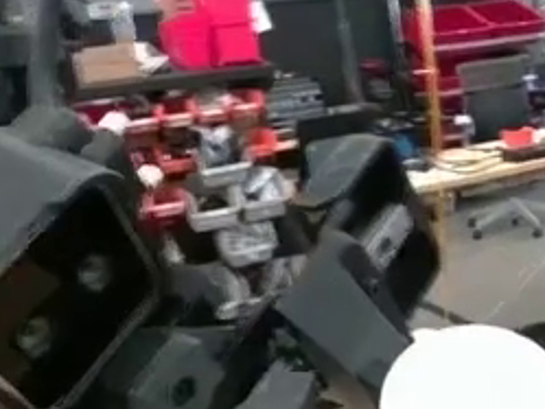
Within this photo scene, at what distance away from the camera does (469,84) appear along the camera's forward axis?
3.887m

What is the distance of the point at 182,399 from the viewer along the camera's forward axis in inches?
7.10

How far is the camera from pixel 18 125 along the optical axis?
0.183m

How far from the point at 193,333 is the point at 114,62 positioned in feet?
6.732

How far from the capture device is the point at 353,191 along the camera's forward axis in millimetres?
212

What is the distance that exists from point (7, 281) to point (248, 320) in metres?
0.062

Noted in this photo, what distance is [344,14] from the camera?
5.003 m

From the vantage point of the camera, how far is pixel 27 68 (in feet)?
0.734

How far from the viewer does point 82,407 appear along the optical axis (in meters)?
0.180

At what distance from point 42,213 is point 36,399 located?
46mm

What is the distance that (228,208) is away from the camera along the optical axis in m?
2.156

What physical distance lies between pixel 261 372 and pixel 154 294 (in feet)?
0.119

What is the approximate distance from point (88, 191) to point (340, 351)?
0.074 meters

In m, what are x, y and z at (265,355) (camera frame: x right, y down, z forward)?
(-0.001, 0.042, 0.195)

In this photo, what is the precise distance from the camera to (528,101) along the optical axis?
388.1 centimetres

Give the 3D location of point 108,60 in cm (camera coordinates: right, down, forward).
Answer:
(-45.2, -40.2, 215.1)

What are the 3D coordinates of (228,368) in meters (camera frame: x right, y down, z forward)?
(-0.011, 0.044, 0.188)
